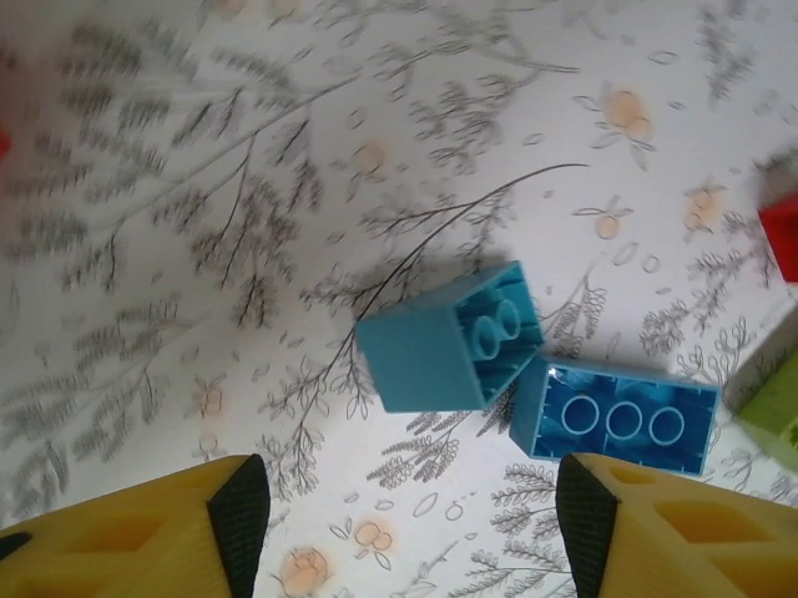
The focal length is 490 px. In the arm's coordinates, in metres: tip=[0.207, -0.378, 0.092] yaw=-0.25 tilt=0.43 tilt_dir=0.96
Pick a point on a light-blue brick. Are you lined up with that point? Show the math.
Light-blue brick: pixel (451, 339)
Where the gripper would land: (379, 398)
Offset right in the picture ≈ 0.017 m
Offset up in the picture ≈ 0.021 m
Picture right, in the arm's axes = (cos(yaw), sin(yaw)) = (cos(-0.25), sin(-0.25)) = (0.969, -0.247)
Picture up, in the arm's axes = (-sin(yaw), cos(yaw)) = (0.247, 0.969)
Move = offset right × picture right + offset up × picture up = 0.017 × (0.969, -0.247) + 0.021 × (0.247, 0.969) = (0.022, 0.016) m
Goal = tip + move = (0.207, -0.378) + (0.022, 0.016) = (0.229, -0.362) m
Length of the move = √(0.022² + 0.016²) = 0.027 m
Lined up (within 0.02 m)? 0.027 ≥ 0.02, so no
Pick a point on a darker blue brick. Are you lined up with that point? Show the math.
Darker blue brick: pixel (612, 416)
Where the gripper would land: (379, 398)
Offset right in the picture ≈ 0.078 m
Offset up in the picture ≈ -0.010 m
Picture right, in the arm's axes = (cos(yaw), sin(yaw)) = (cos(-0.25), sin(-0.25)) = (0.969, -0.247)
Picture up, in the arm's axes = (-sin(yaw), cos(yaw)) = (0.247, 0.969)
Move = offset right × picture right + offset up × picture up = 0.078 × (0.969, -0.247) + (-0.010) × (0.247, 0.969) = (0.073, -0.029) m
Goal = tip + move = (0.207, -0.378) + (0.073, -0.029) = (0.280, -0.407) m
Length of the move = √(0.073² + (-0.029)²) = 0.079 m
Lined up (within 0.02 m)? 0.079 ≥ 0.02, so no
